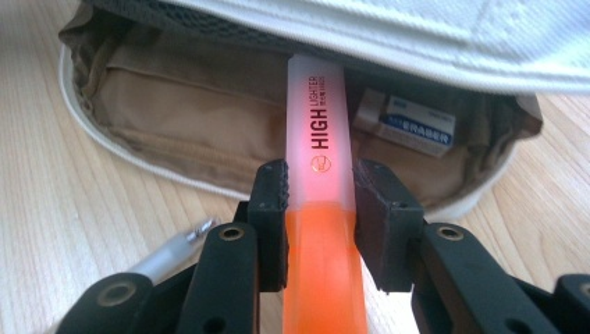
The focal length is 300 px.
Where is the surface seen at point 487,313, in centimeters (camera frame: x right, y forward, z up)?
(3.0, 4.7, -2.3)

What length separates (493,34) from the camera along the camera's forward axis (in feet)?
0.250

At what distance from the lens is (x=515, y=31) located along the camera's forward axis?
75 millimetres

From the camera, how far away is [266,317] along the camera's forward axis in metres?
0.122

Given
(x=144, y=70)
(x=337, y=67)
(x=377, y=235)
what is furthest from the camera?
(x=144, y=70)

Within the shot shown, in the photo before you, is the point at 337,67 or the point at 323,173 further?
the point at 337,67

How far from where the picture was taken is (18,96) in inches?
6.75

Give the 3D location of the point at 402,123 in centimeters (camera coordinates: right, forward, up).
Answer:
(4.8, 13.4, 1.9)

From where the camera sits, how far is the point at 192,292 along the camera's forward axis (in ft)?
0.171

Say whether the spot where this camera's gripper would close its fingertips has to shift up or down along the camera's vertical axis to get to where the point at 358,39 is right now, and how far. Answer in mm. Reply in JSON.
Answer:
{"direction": "up", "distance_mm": 44}

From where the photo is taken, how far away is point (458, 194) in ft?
0.426

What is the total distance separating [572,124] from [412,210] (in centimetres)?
14.6

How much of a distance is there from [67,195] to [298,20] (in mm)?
138

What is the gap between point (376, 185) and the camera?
3.08 inches

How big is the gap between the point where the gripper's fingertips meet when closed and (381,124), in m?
0.045

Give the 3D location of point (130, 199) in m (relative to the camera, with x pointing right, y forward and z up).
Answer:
(-0.079, 0.145, -0.016)

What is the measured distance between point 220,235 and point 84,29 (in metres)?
0.155

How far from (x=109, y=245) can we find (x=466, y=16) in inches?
6.33

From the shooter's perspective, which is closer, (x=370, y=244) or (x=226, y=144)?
(x=370, y=244)

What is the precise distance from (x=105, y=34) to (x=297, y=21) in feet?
0.425

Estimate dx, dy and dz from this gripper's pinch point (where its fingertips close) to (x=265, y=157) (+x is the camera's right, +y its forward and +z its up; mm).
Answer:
(-23, 33, 11)

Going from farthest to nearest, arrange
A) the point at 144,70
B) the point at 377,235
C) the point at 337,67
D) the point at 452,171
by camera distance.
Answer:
the point at 144,70 > the point at 452,171 > the point at 337,67 > the point at 377,235

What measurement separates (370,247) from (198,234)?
0.282 ft

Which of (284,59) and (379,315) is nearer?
(379,315)

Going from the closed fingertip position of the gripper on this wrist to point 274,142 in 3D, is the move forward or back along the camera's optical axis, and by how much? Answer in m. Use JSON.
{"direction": "forward", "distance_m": 0.037}

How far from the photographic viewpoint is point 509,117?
0.132 m

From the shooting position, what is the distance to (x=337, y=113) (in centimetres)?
9.7
